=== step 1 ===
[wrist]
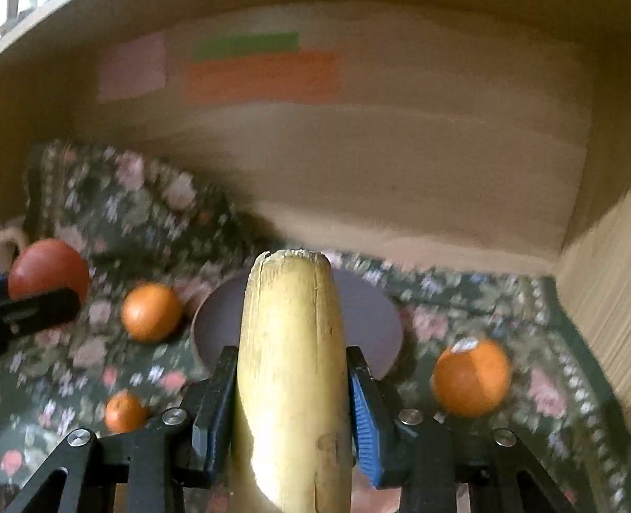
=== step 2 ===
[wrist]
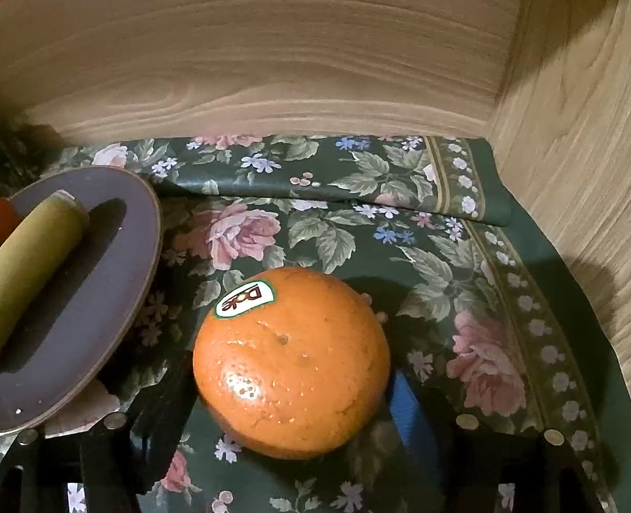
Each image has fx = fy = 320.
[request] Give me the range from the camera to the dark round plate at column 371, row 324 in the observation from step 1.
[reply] Its depth is about 293 millimetres.
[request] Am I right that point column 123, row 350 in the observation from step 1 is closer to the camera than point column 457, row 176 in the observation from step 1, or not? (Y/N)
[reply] Y
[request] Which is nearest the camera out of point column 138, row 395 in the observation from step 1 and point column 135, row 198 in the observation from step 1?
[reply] I'd say point column 138, row 395 in the observation from step 1.
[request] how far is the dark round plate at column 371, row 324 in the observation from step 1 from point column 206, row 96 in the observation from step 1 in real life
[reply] 341 millimetres
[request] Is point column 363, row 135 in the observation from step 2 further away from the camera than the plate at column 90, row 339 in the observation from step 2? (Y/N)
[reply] Y
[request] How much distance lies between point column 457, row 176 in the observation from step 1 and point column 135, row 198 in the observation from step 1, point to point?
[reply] My estimate is 383 millimetres.
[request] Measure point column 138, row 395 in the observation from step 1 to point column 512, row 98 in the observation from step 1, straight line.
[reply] Approximately 478 millimetres.
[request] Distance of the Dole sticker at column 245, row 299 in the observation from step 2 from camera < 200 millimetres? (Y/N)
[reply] Y
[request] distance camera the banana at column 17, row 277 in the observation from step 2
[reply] 110 millimetres, roughly.
